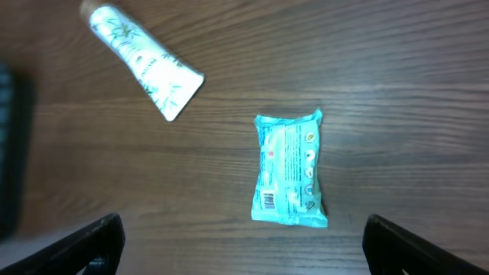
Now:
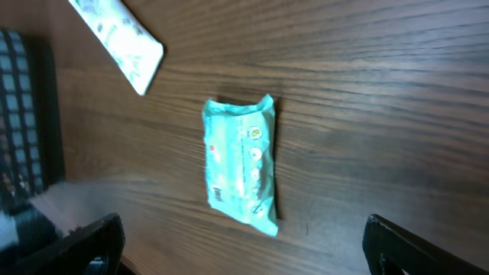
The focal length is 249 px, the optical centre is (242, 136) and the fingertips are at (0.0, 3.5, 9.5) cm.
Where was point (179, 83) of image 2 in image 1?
[216, 108]
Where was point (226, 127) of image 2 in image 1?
[286, 134]
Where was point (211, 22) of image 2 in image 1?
[253, 59]
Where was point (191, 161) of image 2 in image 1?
[225, 179]
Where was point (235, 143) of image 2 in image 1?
[293, 147]
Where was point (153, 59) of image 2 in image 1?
[191, 89]
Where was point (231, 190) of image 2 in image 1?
[285, 191]
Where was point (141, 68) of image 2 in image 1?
[177, 96]
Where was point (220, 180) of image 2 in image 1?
[274, 185]
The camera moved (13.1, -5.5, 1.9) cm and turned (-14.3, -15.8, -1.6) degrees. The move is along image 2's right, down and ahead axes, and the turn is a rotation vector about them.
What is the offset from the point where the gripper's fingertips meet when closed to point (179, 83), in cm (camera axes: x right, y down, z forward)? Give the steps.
In image 1: (216, 108)
Lens distortion: small
With the camera's turn undone = (216, 108) rotated by (14.3, 15.8, 1.6) degrees = (288, 41)
Shift in x = 288 - 179 = 109 px
Pixels from centre = 288 - 242 = 46 px
Depth = (focal length · move right - pixels from centre · move ahead) / shift = (249 · 13.1 - 46 · 1.9) / 109 = (3261.9 - 87.4) / 109 = 3174.5 / 109 = 29.1 cm
Right of the camera = (x - centre x) · depth / focal length = (179 - 242) · 29.1 / 249 = -7.4 cm
Down from the camera = (y - centre y) · depth / focal length = (83 - 136) · 29.1 / 249 = -6.2 cm
From the fingertips = (right, down, depth) - fingertips = (-7.4, -6.2, 29.1) - (0.0, 3.5, 9.5) = (-7.4, -9.7, 19.6) cm
Between the fingers? no
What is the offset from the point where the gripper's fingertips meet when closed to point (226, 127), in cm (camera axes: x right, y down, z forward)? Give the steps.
In image 1: (286, 134)
Lens distortion: small
With the camera's turn undone = (286, 134) rotated by (14.3, 15.8, 1.6) degrees = (367, 69)
Shift in x = 367 - 226 = 141 px
Pixels from centre = 367 - 242 = 125 px
Depth = (focal length · move right - pixels from centre · move ahead) / shift = (249 · 13.1 - 125 · 1.9) / 141 = (3261.9 - 237.5) / 141 = 3024.4 / 141 = 21.4 cm
Right of the camera = (x - centre x) · depth / focal length = (226 - 242) · 21.4 / 249 = -1.4 cm
Down from the camera = (y - centre y) · depth / focal length = (127 - 136) · 21.4 / 249 = -0.8 cm
From the fingertips = (right, down, depth) - fingertips = (-1.4, -0.8, 21.4) - (0.0, 3.5, 9.5) = (-1.4, -4.3, 11.9) cm
Between the fingers? no
